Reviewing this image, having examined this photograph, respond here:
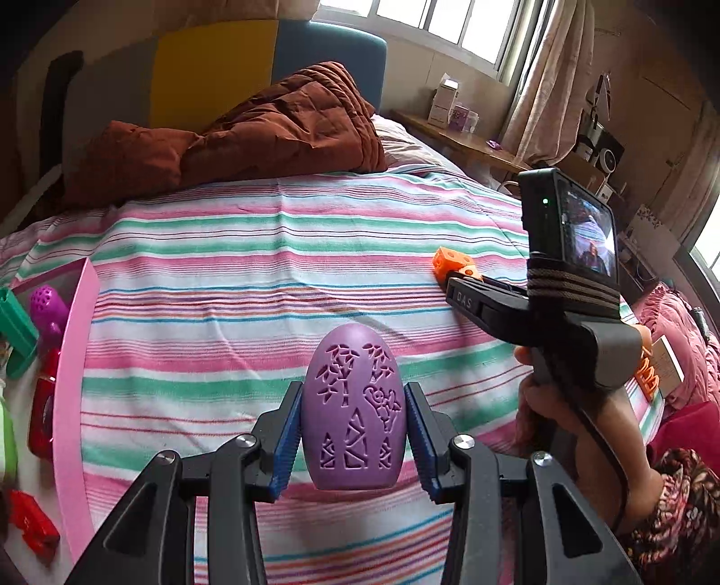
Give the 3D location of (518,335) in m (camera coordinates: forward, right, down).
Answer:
(0.124, 0.084, 0.011)

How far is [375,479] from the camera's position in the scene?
0.09 metres

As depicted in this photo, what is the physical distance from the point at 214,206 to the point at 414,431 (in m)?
0.29

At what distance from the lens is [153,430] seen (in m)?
0.12

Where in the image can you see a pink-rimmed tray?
(72, 360)

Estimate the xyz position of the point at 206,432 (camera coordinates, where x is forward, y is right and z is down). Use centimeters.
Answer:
(12.6, -8.0, 6.4)

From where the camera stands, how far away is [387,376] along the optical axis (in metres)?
0.11

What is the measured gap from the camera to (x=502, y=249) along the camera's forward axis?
33.6cm

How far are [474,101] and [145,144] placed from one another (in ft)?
5.03

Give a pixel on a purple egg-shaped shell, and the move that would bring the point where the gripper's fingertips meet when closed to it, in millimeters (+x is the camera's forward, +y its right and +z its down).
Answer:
(353, 414), offset (-33, 0, 2)

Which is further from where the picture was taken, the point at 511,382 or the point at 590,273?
the point at 511,382

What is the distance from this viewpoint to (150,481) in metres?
0.05

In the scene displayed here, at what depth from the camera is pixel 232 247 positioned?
22.6 cm

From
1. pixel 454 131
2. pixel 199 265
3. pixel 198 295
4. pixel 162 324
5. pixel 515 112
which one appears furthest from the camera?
pixel 515 112

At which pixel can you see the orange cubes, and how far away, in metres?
[450,261], 0.249 metres

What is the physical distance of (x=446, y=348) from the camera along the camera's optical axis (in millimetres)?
205

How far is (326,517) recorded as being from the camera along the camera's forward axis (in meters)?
0.11

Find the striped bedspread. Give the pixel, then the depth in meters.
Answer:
(270, 252), 0.232 meters

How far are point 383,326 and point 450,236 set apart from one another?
18.4cm

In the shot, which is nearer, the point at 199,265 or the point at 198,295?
the point at 198,295

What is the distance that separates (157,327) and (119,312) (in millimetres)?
41
